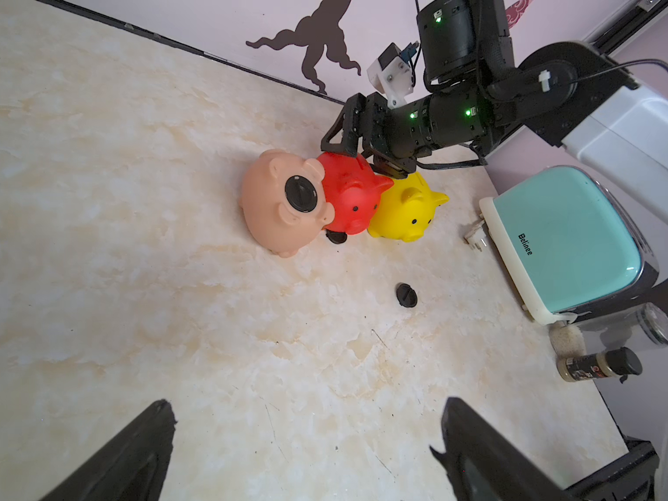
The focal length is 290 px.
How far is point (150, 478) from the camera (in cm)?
8.4
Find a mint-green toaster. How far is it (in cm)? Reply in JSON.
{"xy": [576, 255], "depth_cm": 53.1}
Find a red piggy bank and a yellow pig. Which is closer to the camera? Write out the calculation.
Red piggy bank: at (355, 186), depth: about 36.0 cm
Yellow pig: at (402, 219), depth: about 44.2 cm
Compare the depths: 36.0 < 44.2
Closer to the camera: red piggy bank
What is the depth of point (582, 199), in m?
0.526
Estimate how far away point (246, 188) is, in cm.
34.9
